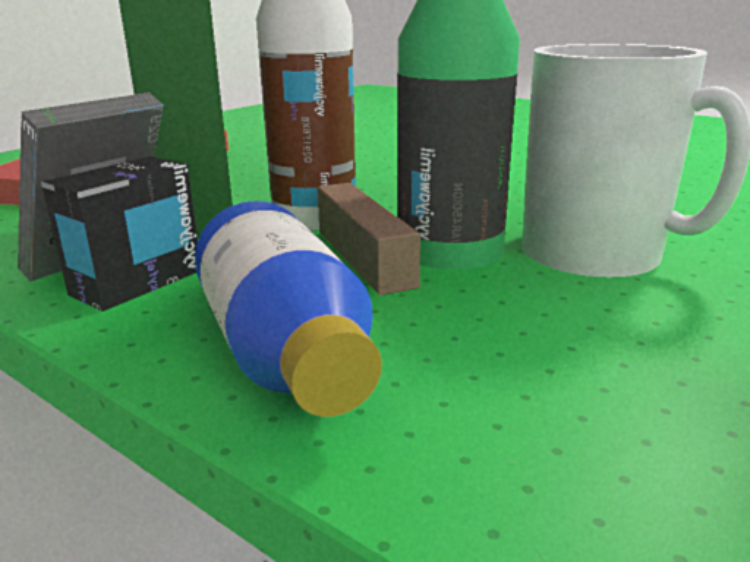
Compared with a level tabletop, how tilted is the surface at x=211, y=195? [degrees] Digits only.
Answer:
90
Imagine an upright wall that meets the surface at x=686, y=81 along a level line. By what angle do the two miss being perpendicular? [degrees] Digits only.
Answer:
89
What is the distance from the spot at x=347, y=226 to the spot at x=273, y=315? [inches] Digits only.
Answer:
5.4
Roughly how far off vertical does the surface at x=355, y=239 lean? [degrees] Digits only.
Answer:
0
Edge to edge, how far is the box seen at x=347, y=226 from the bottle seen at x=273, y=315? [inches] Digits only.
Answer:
1.2
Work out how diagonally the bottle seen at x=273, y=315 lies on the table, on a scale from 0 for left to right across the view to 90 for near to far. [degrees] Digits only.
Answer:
66
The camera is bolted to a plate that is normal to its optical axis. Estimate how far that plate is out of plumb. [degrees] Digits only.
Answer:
25
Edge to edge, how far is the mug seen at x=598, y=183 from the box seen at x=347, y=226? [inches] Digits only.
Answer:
2.8
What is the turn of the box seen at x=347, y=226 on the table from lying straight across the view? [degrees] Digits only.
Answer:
68
